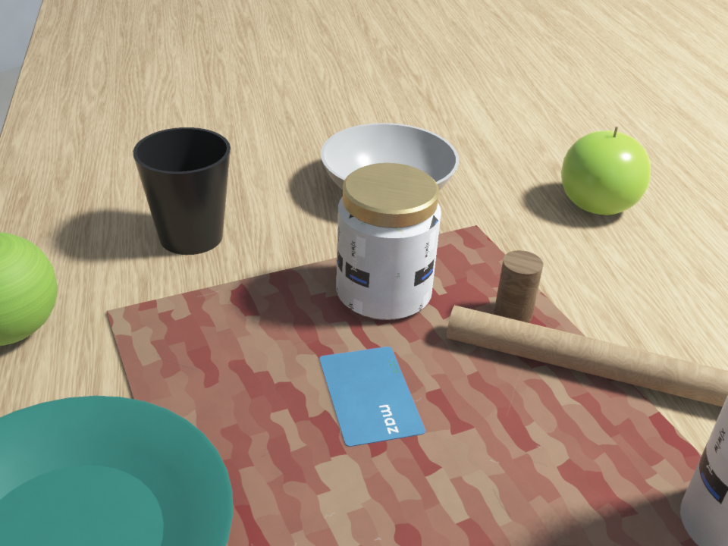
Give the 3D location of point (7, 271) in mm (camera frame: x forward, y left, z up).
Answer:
(550, 239, 1)

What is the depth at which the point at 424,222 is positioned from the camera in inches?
22.91

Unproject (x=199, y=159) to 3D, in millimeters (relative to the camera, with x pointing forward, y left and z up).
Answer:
(696, 140, 96)

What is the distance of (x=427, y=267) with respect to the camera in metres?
0.606

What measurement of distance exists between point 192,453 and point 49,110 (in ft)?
1.772

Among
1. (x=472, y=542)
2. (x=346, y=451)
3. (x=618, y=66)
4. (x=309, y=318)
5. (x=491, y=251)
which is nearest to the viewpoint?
(x=472, y=542)

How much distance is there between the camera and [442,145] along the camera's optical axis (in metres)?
0.786

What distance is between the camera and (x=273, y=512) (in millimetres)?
482

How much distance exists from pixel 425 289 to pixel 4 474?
1.018 ft

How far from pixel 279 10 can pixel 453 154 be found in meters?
0.511

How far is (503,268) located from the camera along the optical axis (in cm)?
60.8

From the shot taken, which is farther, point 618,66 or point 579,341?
point 618,66

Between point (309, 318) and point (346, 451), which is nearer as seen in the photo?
point (346, 451)

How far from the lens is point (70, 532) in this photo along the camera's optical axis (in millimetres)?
461

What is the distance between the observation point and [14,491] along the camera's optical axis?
0.482m

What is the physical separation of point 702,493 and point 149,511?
317 mm

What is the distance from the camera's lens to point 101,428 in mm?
510
